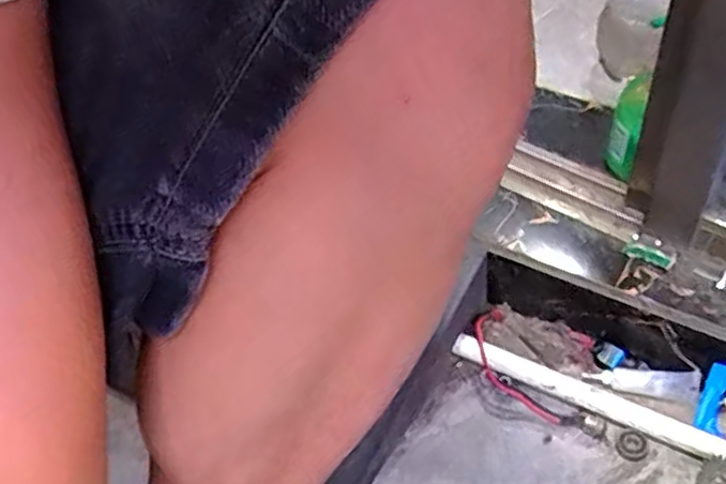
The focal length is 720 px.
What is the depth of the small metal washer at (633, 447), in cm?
59.9
